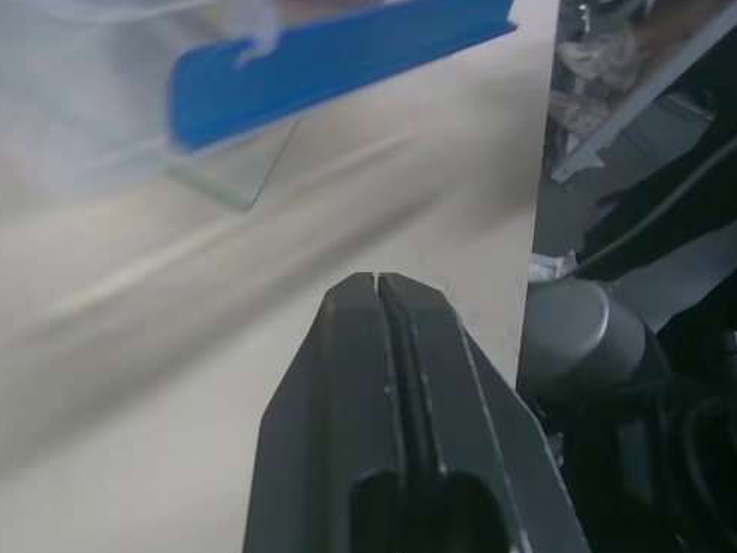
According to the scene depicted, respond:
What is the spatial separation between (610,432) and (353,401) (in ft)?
1.170

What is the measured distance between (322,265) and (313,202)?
0.034 metres

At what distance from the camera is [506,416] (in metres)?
0.067

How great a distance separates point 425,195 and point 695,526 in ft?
0.733

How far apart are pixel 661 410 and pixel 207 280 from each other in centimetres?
28.5

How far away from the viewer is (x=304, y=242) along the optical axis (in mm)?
254

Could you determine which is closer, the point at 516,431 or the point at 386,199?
the point at 516,431

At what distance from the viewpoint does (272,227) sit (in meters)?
0.250

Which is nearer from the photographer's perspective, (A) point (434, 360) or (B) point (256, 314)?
(A) point (434, 360)

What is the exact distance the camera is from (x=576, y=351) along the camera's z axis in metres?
0.432

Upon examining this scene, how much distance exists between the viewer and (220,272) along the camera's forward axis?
226 millimetres

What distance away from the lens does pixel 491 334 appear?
0.273 meters

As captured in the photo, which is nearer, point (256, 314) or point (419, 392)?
point (419, 392)

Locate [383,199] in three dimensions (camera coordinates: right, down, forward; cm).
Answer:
(0.7, -3.8, 29.0)

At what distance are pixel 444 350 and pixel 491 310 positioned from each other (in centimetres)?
21.3

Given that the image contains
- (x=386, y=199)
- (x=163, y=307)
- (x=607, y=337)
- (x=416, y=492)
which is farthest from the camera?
(x=607, y=337)

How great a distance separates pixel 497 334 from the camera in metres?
0.275

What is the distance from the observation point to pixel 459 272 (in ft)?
0.934

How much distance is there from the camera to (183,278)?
21.7 cm

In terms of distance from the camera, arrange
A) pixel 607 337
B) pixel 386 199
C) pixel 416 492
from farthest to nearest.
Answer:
pixel 607 337 → pixel 386 199 → pixel 416 492

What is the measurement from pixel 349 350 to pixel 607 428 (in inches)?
13.98

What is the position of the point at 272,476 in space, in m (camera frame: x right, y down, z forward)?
(-0.010, 0.021, 0.063)

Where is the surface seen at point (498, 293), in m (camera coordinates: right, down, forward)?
(0.062, 0.008, 0.288)
